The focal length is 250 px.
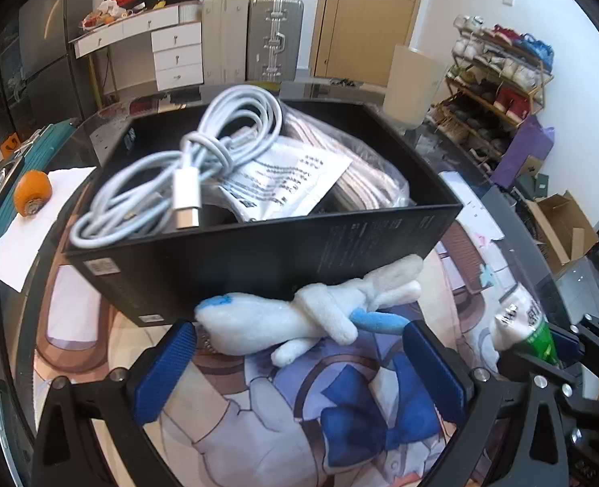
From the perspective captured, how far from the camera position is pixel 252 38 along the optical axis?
1169 mm

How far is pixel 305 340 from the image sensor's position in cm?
11.3

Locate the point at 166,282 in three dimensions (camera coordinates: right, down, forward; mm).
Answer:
(-52, 15, 87)

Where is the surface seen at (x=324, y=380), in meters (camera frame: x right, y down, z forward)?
(0.013, 0.072, 0.115)

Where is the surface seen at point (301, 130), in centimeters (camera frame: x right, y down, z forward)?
(0.1, -6.7, 13.7)

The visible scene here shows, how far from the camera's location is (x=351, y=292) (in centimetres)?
11.6

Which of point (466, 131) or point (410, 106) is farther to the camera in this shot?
point (466, 131)

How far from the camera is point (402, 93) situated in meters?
0.296

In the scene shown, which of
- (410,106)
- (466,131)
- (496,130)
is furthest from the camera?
(466,131)

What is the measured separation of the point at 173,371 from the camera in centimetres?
7.9

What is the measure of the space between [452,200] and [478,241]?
13.5 centimetres

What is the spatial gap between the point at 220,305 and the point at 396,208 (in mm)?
81

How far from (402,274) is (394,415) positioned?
0.079 m

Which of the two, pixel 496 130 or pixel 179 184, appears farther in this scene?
pixel 496 130

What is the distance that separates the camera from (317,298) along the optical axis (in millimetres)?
107

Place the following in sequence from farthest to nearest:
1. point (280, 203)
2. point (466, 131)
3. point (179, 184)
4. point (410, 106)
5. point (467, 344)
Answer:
point (466, 131) > point (410, 106) > point (467, 344) > point (280, 203) > point (179, 184)

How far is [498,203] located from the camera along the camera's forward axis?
0.254 metres

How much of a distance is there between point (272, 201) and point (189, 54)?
1768 mm

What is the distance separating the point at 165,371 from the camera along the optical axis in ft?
0.242

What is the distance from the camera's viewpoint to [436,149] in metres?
0.308

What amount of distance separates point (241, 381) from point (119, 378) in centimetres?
6.6

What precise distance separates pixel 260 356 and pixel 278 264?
0.190ft

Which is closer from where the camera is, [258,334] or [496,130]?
[258,334]
